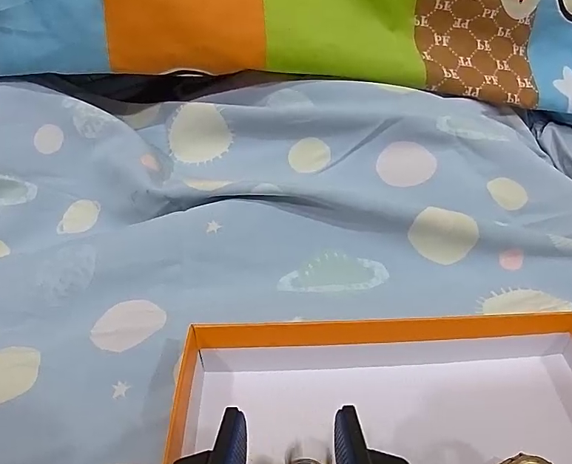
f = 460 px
> What is the depth value of point (453, 42)?
~41.2 cm
> i need the depth for point (556, 1)
~39.2 cm
> For this image, determine the depth of point (120, 369).
~21.6 cm
> Relative to the camera, is point (5, 318) nearer than point (154, 7)?
yes
